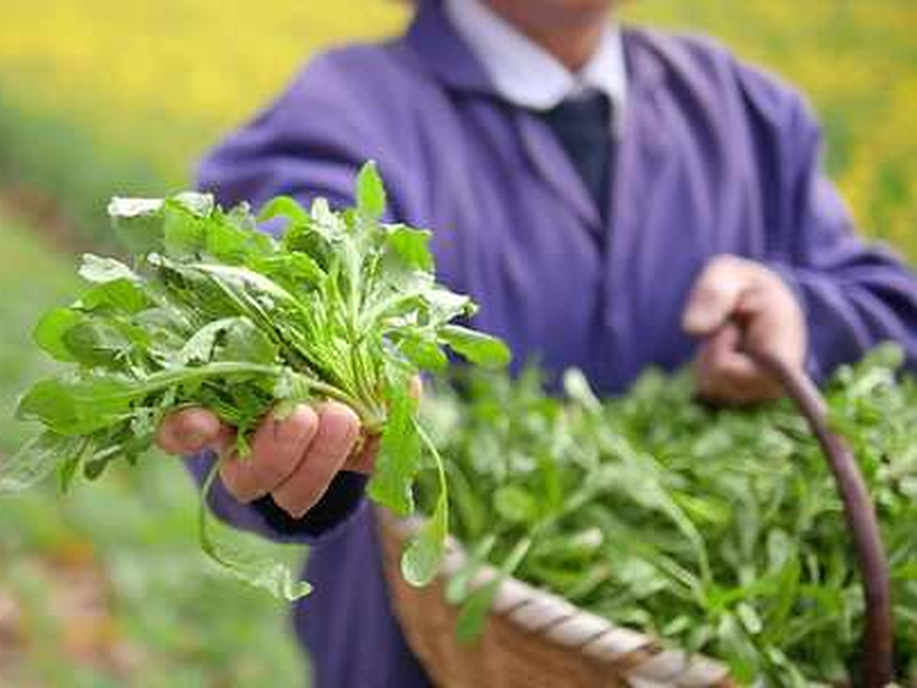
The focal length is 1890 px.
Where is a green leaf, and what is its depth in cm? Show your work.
Location: (433, 528)
Edges: (422, 585), (426, 433)
Span in the image = √((426 − 422)² + (585 − 433)²) = 152 px
True span ≈ 8.8 cm
Depth = focal length × true span ÷ span in the image = 1890 × 8.8 ÷ 152 = 109.4 cm
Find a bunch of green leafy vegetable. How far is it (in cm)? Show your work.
Location: (252, 345)
Edges: (21, 399), (496, 340)
Span in the image = √((496 − 21)² + (399 − 340)²) = 479 px
True span ≈ 27.6 cm
Depth = focal length × true span ÷ span in the image = 1890 × 27.6 ÷ 479 = 108.9 cm
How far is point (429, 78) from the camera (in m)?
1.59
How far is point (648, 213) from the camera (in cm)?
160.3
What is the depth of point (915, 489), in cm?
132.9
